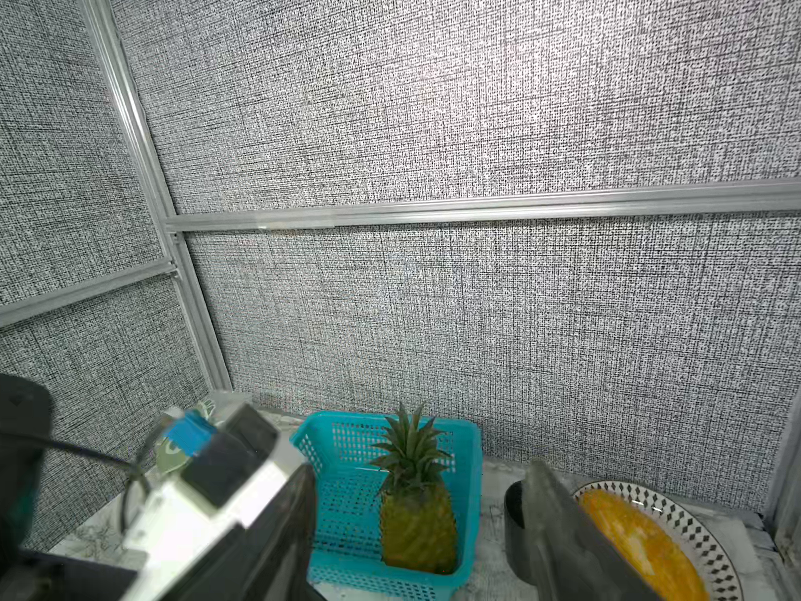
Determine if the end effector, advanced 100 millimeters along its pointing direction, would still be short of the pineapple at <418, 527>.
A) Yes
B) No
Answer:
A)
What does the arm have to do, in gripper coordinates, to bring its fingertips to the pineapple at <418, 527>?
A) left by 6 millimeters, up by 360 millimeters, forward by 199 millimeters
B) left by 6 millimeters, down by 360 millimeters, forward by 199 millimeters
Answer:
B)
